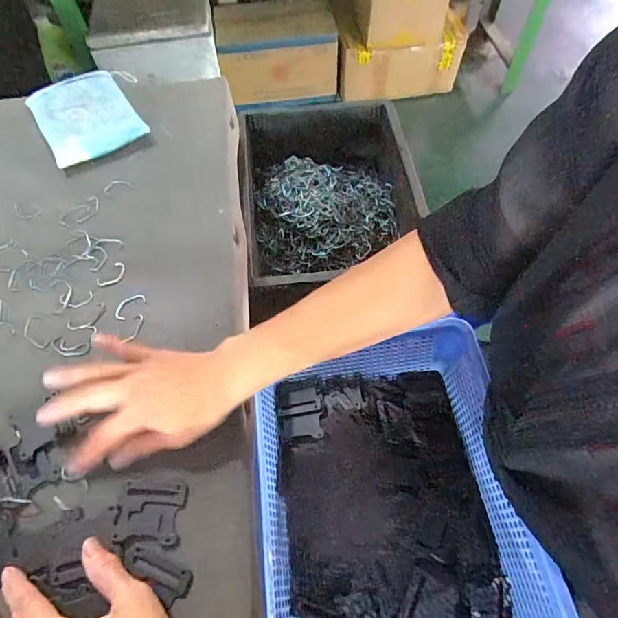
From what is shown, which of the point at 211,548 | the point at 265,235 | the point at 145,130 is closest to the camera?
the point at 211,548

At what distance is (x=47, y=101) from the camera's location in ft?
1.845

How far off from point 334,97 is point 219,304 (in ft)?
5.172

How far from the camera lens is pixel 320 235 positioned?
23.88 inches

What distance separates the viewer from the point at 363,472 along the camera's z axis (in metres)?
0.427

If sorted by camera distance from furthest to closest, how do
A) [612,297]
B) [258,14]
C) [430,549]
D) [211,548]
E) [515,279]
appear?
[258,14] → [430,549] → [211,548] → [515,279] → [612,297]

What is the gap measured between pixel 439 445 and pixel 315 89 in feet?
5.372

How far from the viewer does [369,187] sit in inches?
27.42

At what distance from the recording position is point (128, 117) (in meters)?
0.544

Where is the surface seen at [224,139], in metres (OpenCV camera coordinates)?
(-0.118, -0.239, 0.589)

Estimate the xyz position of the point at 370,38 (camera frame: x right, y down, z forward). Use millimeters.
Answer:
(235, -1036, 1602)

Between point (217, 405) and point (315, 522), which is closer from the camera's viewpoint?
point (217, 405)

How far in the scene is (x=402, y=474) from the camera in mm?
423

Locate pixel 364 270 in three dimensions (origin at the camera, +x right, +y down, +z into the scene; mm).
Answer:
(46, -33, 351)

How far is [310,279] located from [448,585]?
33.8 centimetres

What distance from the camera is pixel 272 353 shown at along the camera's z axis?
0.336 meters

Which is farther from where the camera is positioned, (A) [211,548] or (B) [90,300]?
(B) [90,300]

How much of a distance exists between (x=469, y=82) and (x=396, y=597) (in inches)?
75.94

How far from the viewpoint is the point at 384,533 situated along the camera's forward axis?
400 millimetres

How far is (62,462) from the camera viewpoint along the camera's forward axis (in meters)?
0.347

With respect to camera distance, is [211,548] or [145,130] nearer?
[211,548]

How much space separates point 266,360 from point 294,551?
0.200m

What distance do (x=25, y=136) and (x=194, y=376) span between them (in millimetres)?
495
